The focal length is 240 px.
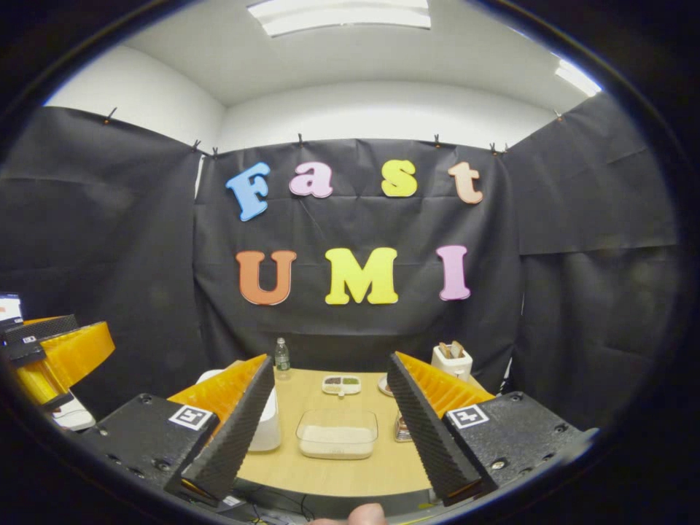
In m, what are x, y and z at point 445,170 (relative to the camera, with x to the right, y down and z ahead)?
(0.585, -0.628, 1.234)

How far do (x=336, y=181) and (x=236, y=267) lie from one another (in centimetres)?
76.4

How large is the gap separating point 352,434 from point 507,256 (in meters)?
1.241

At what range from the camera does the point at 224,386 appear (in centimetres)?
9.2

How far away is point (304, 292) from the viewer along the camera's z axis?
3.728 feet

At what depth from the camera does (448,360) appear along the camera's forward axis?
2.516 ft

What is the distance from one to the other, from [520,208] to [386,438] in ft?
4.817

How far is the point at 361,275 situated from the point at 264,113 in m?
1.848

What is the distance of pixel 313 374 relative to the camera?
95.3cm

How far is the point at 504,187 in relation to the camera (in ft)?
3.916

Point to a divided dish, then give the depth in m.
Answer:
[340, 383], 0.862 m

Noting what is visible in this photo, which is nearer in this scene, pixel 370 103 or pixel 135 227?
pixel 135 227

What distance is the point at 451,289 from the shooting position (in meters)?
1.115

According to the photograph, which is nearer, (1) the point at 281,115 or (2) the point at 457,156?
(2) the point at 457,156

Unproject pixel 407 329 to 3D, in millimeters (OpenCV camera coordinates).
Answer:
(292, 370, 1093)

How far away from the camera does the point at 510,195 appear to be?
1178mm

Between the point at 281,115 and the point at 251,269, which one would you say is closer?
the point at 251,269

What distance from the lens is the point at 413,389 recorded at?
0.097m
